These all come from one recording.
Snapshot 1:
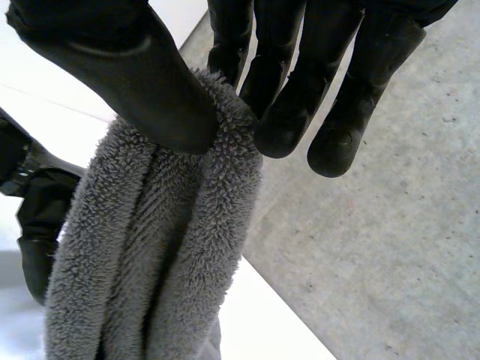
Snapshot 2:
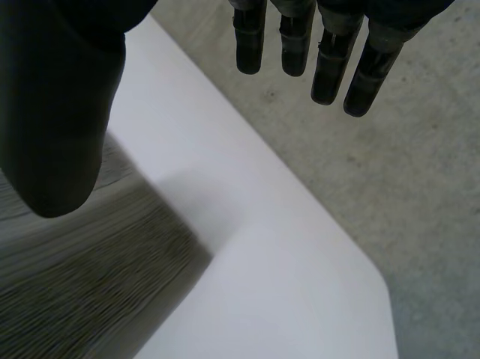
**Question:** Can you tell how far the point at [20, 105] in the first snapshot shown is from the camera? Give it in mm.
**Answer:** Approximately 697 millimeters.

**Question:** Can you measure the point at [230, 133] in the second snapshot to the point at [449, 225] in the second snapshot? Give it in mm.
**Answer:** Approximately 438 millimeters.

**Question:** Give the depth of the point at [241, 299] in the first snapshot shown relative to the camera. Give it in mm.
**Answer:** Approximately 617 millimeters.

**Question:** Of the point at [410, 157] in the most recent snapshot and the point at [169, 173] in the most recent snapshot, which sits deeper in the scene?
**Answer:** The point at [410, 157] in the most recent snapshot.

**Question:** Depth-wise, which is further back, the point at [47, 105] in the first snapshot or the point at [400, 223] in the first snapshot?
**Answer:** The point at [47, 105] in the first snapshot.

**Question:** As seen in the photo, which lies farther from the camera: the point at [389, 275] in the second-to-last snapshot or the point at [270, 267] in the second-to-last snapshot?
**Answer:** The point at [270, 267] in the second-to-last snapshot.

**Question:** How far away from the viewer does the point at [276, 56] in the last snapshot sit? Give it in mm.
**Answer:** Approximately 572 millimeters.

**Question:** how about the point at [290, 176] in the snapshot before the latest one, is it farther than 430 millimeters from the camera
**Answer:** Yep.

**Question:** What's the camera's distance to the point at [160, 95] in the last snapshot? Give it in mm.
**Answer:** Approximately 436 millimeters.

